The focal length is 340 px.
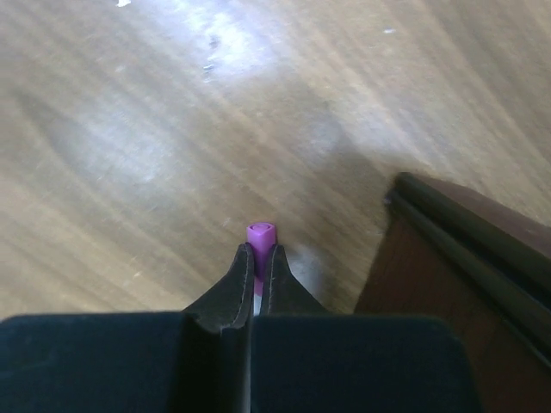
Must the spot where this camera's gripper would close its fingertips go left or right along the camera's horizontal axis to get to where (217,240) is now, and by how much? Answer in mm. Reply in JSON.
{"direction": "left", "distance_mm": 21}

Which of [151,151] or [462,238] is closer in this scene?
[462,238]

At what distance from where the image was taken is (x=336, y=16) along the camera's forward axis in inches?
5.01

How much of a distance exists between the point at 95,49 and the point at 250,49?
0.190ft

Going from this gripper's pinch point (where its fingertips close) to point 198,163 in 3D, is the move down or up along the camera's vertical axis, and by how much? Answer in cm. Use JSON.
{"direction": "up", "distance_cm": 3.9}

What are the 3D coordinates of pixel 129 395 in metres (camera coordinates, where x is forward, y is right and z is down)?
(0.029, -0.013, 0.016)

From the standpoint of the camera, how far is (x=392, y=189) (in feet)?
0.476

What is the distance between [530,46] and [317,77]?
0.087 meters

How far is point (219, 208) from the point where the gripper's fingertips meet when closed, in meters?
0.027

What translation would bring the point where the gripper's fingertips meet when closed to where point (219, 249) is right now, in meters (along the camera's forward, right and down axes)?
(0.004, -0.020, -0.001)

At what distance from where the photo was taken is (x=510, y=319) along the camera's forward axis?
77mm

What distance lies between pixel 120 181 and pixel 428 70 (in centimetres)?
13.5

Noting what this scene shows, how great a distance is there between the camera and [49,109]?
0.431 feet

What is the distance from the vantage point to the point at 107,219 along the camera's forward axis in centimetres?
14.6

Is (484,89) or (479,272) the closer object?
(479,272)

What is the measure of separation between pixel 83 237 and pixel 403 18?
0.527 feet

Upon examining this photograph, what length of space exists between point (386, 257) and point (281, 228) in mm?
48

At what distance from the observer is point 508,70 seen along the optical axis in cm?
13.7

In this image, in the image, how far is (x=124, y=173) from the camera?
140mm

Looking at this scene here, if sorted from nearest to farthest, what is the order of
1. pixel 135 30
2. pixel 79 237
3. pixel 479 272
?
pixel 479 272, pixel 135 30, pixel 79 237

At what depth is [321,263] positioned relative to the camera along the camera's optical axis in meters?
0.158

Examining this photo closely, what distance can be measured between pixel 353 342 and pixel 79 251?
0.152m

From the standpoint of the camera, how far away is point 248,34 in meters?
0.127

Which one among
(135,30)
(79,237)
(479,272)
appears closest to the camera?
(479,272)

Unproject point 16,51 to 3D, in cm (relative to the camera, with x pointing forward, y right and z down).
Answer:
(12.5, -9.7, -5.9)

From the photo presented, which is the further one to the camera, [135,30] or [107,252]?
[107,252]

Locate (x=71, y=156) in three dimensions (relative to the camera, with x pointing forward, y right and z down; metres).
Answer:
(0.137, -0.084, -0.021)
